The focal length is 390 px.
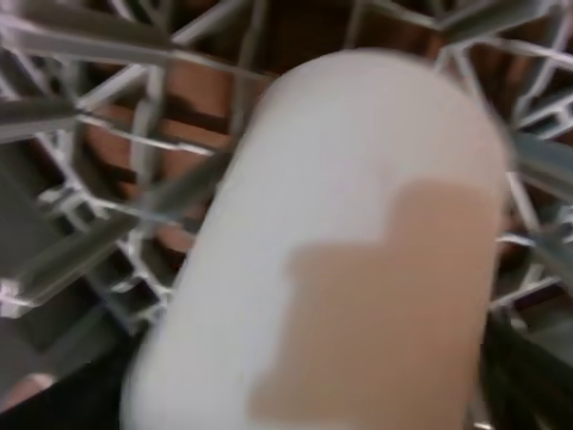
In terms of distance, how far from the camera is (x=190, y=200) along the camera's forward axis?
0.413 ft

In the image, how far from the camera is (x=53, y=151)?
18.6 centimetres

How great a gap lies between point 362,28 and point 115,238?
0.134 m

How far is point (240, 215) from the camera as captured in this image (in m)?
0.079

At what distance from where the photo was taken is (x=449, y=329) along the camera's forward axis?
7.3 cm

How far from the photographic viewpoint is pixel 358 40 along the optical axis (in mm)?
157

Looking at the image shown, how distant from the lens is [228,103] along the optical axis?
17.5 cm

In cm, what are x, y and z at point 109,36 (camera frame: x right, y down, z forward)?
(-5.4, -5.5, 12.3)

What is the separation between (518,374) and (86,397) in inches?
3.08

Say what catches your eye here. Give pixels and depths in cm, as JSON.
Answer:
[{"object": "small white cup", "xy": [320, 239], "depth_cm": 7.2}]

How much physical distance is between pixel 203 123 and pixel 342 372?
0.141 meters

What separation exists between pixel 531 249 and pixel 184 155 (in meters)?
0.168

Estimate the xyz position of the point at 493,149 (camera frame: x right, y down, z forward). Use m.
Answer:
(0.048, -0.015, 0.085)

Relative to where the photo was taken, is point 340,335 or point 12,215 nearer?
point 340,335

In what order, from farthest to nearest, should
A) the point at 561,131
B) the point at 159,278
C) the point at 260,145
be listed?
the point at 159,278
the point at 561,131
the point at 260,145

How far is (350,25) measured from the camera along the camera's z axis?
154 mm

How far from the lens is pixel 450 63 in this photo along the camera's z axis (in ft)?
0.493

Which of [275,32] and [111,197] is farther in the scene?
[111,197]
